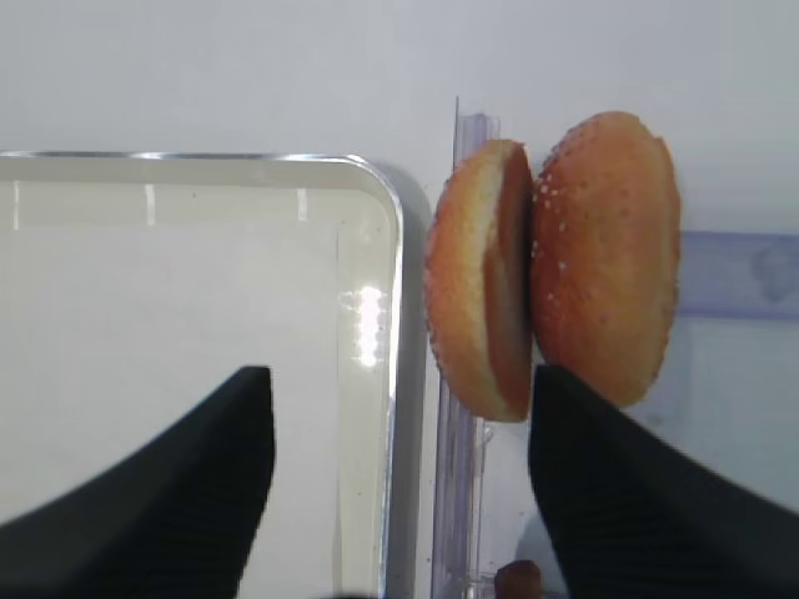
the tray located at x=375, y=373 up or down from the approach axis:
down
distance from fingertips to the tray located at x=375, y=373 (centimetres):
14.6
